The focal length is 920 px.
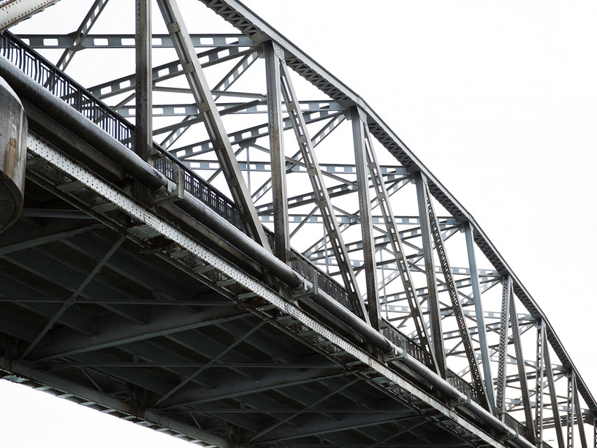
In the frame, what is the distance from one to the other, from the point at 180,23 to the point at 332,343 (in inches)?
431

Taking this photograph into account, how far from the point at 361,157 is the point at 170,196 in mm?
14056

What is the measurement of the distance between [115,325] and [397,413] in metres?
13.9

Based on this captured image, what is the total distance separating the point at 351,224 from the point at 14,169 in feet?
119

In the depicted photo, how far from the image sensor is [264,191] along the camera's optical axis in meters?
41.2

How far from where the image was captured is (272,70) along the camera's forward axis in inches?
1103

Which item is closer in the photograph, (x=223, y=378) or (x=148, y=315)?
(x=148, y=315)

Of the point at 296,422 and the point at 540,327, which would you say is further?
the point at 540,327

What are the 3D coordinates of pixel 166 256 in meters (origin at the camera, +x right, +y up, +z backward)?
(-3.11, -0.77, -21.84)

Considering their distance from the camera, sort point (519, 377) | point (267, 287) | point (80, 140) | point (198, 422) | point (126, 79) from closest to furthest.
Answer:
point (80, 140) → point (267, 287) → point (126, 79) → point (198, 422) → point (519, 377)

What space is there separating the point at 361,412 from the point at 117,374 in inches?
413

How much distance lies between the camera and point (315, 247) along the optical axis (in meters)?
51.0

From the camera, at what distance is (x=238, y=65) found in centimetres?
2988

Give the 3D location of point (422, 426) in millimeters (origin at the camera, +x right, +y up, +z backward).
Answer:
(5899, -9612, -43820)

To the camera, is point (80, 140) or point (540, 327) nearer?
point (80, 140)

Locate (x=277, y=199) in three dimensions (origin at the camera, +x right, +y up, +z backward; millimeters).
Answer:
(-608, 692, -26561)

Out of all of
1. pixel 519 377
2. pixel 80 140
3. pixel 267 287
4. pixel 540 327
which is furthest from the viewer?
pixel 540 327

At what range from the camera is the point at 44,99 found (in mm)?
17002

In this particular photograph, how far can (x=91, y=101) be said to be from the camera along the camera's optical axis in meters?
21.1

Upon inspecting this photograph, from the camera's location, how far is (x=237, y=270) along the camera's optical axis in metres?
23.4

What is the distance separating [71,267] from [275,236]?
5.69 meters

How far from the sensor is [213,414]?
38.0m

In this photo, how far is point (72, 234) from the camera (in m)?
21.8
